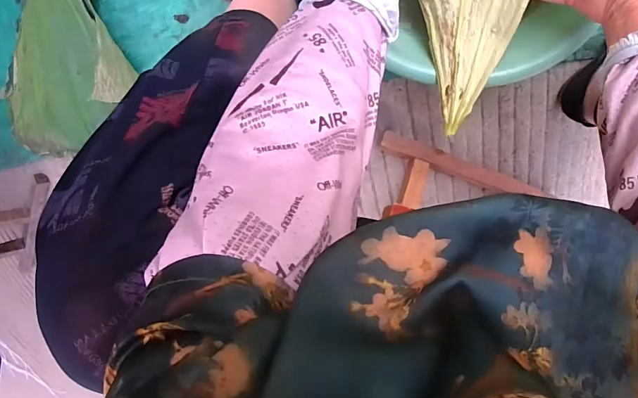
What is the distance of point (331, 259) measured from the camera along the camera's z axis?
0.193m

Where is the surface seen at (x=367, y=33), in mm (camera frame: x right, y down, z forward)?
(32, -125, 309)

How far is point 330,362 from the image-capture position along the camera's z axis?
15.8 centimetres

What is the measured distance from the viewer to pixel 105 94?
490mm

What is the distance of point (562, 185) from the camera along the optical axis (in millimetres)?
630

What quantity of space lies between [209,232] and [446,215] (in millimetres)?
109

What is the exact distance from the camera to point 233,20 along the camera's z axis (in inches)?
15.11

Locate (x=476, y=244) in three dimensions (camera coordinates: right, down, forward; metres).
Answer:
(0.073, 0.021, 0.191)

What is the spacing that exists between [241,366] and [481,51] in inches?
15.72

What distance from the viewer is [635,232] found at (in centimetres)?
17.9

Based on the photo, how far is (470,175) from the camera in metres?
0.606

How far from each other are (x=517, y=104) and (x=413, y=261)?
0.463 metres

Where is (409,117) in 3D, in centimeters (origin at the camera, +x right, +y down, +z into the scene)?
(12.4, -11.6, 58.9)

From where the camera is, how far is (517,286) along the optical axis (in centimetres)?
19.3

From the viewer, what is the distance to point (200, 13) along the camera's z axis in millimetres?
510
